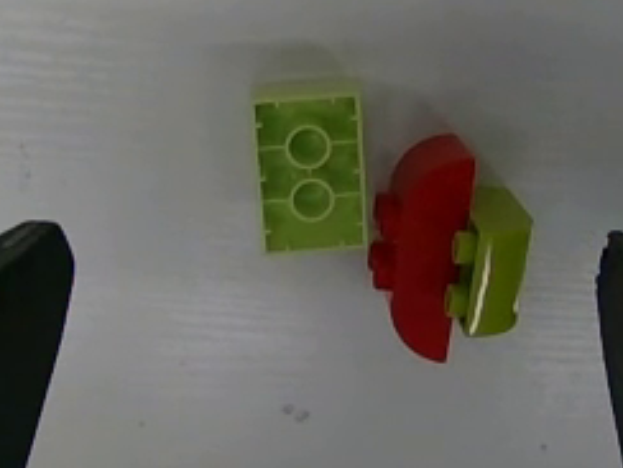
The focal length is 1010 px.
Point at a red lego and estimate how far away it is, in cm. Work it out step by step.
Location: (422, 210)
Opposite edges: (402, 338), (434, 136)
Apparent size = √((434 − 402)² + (338 − 136)²) = 205 px
Real size ≈ 6.1 cm
Depth = focal length × real size / apparent size = 1010 × 6.1 / 205 = 30.1 cm
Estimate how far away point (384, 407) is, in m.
0.335
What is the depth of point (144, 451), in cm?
32.9
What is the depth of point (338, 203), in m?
0.295
